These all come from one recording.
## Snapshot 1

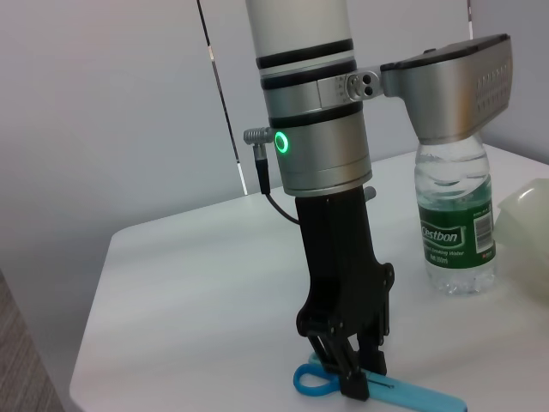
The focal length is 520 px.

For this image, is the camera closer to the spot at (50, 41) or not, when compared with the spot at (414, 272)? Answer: no
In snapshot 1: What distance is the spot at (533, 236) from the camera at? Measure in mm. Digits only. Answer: 471
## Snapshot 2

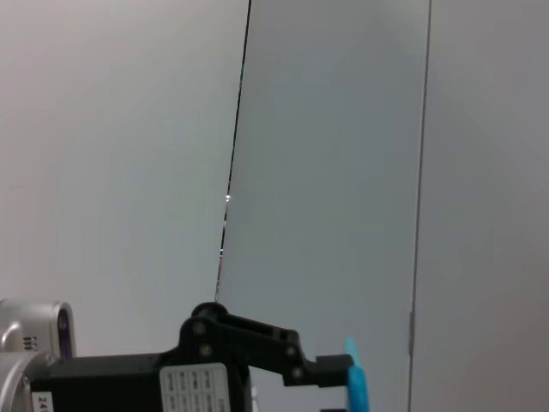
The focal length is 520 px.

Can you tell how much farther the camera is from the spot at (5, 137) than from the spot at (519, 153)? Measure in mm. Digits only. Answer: 179
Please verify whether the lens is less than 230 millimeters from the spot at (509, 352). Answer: no
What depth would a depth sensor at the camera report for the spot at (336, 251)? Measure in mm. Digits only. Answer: 693
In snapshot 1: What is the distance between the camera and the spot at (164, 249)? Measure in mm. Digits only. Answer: 703
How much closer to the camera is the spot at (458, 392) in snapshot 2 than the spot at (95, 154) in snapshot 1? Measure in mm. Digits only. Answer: 274
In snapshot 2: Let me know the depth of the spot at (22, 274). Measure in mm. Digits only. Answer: 709
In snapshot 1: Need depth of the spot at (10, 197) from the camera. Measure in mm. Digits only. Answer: 800
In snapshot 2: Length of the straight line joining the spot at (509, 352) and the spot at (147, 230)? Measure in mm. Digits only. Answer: 543
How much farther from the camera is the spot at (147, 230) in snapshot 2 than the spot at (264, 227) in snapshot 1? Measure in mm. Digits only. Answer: 119
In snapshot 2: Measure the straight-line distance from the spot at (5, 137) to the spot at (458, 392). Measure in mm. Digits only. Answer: 639
